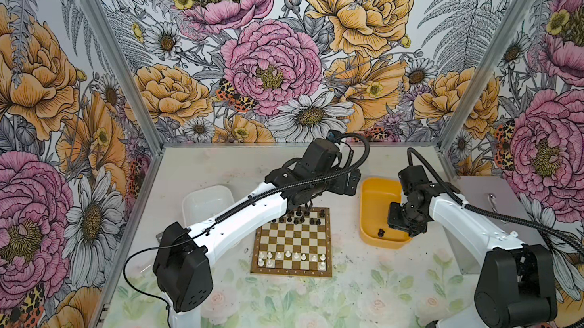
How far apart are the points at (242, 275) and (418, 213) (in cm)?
52.6
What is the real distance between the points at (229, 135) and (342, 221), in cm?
59.1
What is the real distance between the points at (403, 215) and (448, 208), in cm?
19.3
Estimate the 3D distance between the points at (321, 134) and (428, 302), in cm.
71.7
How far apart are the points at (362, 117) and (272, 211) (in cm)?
78.2
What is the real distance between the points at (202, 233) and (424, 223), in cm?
60.4
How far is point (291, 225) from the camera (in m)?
0.986
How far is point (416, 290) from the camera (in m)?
0.862
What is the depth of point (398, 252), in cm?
94.2
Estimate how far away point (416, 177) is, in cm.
73.6
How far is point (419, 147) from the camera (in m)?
1.252
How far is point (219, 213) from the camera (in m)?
0.514
